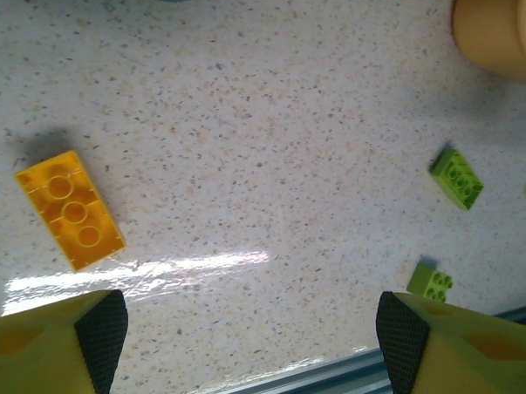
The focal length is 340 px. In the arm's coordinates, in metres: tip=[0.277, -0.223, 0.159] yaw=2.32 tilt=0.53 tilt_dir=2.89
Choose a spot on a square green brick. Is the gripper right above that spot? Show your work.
Square green brick: at (453, 173)
Going straight down, the gripper lands at: (155, 196)
Error right in the picture: about 0.278 m
Error up in the picture: about -0.002 m
Picture right, in the arm's axes = (cos(yaw), sin(yaw)) = (cos(2.32), sin(2.32)) = (-0.681, 0.732)
Picture up, in the arm's axes = (-sin(yaw), cos(yaw)) = (-0.732, -0.681)
Move = error right * picture right + error up * picture up = 0.278 * (-0.681, 0.732) + (-0.002) * (-0.732, -0.681) = (-0.188, 0.205) m
New position = tip + move = (0.277, -0.223) + (-0.188, 0.205) = (0.089, -0.018) m
Length of the move = sqrt((-0.188)^2 + 0.205^2) = 0.278 m
Lined up (within 0.02 m)? 0.278 >= 0.02, so no
